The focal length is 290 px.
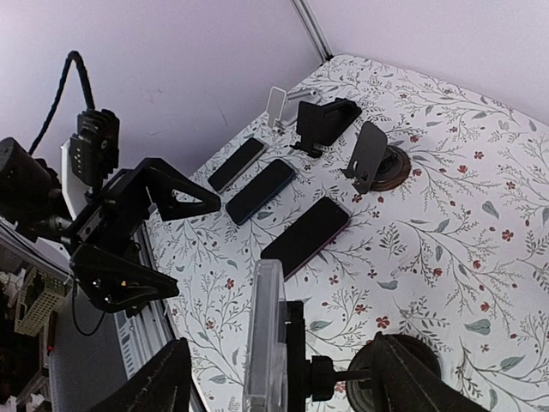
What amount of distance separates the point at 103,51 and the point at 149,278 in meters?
0.598

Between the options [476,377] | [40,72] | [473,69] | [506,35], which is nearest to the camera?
[476,377]

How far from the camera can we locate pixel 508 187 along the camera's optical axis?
1.068 ft

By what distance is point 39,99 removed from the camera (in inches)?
19.18

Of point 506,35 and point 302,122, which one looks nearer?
point 506,35

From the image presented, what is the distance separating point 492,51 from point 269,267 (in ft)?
1.697

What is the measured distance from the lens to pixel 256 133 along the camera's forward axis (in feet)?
2.244

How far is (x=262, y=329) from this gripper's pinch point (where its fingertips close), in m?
0.012

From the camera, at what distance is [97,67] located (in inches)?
20.81

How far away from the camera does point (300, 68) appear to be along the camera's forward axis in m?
0.788

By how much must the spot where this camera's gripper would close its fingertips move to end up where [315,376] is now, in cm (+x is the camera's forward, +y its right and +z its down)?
(5.2, 2.1, 4.5)

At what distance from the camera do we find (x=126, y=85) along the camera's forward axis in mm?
587

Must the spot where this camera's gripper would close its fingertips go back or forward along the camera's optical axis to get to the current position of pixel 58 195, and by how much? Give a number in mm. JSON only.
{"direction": "forward", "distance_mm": 141}

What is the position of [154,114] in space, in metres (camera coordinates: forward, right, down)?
(0.661, -0.299, -0.223)

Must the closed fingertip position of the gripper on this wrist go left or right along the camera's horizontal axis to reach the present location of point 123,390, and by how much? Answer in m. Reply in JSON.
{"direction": "left", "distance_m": 0.041}

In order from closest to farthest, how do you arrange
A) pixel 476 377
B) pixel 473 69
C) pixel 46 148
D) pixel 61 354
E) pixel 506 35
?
pixel 476 377 < pixel 506 35 < pixel 473 69 < pixel 46 148 < pixel 61 354

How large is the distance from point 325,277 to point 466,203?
0.228 meters

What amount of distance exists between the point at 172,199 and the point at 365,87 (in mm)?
508

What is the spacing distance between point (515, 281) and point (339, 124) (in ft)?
1.390

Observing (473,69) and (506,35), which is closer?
(506,35)

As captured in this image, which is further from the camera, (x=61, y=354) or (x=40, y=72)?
(x=61, y=354)

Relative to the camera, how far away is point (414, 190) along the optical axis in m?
0.403

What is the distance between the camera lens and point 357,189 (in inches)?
17.21

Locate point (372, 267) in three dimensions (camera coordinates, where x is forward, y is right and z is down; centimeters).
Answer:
(37.3, 13.1, 8.5)

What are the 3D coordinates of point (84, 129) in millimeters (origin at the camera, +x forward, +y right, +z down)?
(163, -128, -50)

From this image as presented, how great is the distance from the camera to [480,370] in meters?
0.232

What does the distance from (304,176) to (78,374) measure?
0.707 meters
